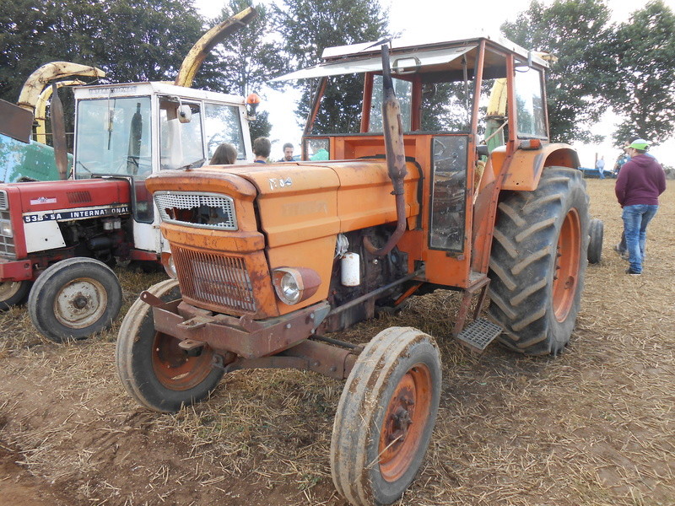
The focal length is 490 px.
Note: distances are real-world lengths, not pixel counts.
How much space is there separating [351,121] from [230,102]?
272cm

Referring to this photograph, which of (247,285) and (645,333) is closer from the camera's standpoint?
(247,285)

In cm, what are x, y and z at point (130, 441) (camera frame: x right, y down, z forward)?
(-116, 105, 275)

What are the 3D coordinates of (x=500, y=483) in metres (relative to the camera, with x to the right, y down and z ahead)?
(0.79, 1.12, 2.39)

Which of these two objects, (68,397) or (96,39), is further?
(96,39)

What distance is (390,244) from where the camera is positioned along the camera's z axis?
271 centimetres

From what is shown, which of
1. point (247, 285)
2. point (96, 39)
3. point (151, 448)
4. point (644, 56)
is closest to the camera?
point (247, 285)

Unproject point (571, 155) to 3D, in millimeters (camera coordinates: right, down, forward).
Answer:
(2029, -844, 4266)

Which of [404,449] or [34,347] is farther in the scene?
[34,347]

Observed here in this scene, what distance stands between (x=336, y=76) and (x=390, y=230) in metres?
1.23

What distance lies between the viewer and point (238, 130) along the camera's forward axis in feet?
19.8

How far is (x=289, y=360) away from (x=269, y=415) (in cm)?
67

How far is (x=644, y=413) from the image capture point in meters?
2.98

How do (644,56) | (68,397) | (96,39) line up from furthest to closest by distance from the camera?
(644,56) > (96,39) > (68,397)

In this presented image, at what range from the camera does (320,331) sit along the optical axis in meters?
2.70

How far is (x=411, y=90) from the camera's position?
4.01 metres

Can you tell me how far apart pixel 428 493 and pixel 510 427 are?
2.57ft

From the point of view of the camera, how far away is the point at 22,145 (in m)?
7.96

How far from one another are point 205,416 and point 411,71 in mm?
2490

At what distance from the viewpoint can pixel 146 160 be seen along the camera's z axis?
4945 mm

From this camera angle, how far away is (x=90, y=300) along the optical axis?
4.28 metres

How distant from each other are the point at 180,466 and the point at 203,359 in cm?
73

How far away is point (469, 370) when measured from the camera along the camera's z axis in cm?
352
